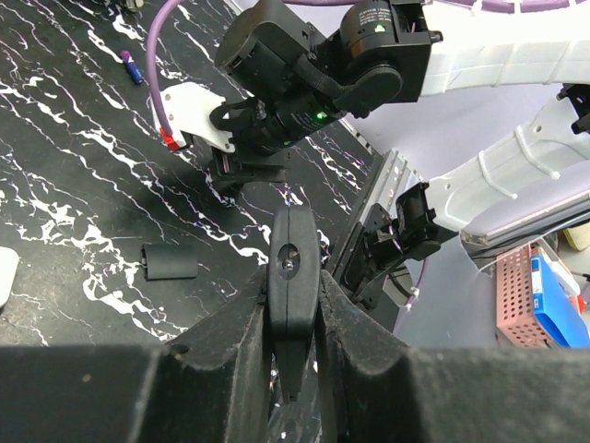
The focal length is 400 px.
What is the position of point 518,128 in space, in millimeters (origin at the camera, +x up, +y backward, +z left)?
(101, -430, -244)

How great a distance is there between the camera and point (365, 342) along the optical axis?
7.8 centimetres

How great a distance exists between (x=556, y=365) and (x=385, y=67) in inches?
11.95

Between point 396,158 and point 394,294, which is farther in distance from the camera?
point 396,158

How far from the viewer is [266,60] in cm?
32.2

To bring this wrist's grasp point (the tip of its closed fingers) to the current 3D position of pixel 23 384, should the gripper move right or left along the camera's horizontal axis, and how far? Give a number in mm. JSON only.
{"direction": "left", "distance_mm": 22}

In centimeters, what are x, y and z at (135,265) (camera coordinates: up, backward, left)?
(-4.4, -39.7, 15.8)

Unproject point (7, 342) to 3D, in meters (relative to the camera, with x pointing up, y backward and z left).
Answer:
(-0.094, -0.308, 0.223)

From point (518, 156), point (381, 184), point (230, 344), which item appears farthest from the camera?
point (381, 184)

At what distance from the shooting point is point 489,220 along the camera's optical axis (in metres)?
0.851

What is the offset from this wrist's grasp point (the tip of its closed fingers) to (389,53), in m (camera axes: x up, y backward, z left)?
(0.146, -0.152, -0.072)

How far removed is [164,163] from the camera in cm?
47.0

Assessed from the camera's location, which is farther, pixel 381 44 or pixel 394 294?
pixel 394 294

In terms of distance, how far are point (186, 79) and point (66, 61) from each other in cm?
15.1

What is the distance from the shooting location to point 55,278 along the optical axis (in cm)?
34.8

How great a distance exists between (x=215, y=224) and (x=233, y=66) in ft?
0.681

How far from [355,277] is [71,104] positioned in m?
0.415

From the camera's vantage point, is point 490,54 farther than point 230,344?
Yes

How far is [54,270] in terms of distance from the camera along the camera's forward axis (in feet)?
1.150

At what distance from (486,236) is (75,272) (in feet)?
2.600

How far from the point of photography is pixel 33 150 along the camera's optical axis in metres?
0.385

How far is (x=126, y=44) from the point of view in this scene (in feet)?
1.690

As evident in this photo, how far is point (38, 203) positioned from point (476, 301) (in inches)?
29.66

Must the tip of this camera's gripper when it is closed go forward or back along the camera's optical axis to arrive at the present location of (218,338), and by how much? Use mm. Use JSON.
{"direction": "back", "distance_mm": 69}

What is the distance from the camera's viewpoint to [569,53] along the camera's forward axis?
12.27 inches

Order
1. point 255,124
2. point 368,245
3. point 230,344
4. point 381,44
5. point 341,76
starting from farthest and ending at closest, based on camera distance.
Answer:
point 368,245 → point 255,124 → point 341,76 → point 381,44 → point 230,344

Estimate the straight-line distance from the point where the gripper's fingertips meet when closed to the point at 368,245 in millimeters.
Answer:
472
